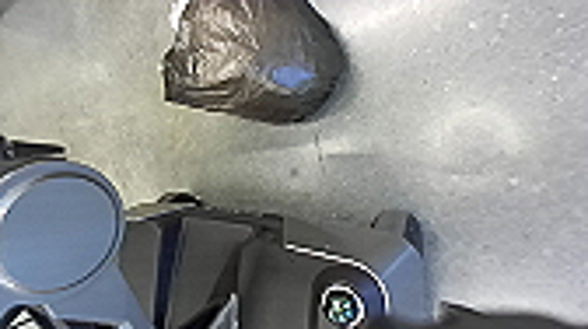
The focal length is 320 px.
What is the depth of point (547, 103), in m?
0.517
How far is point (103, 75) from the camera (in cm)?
113.3
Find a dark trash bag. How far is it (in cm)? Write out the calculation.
Position in the image: (253, 61)
Edges: (166, 61), (344, 61)
Size in the image = 344 − 166 = 178 px
Actual size ≈ 33.8 cm
Depth = focal length × actual size / size in the image = 320 × 33.8 / 178 = 60.8 cm
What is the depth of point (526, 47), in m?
0.527
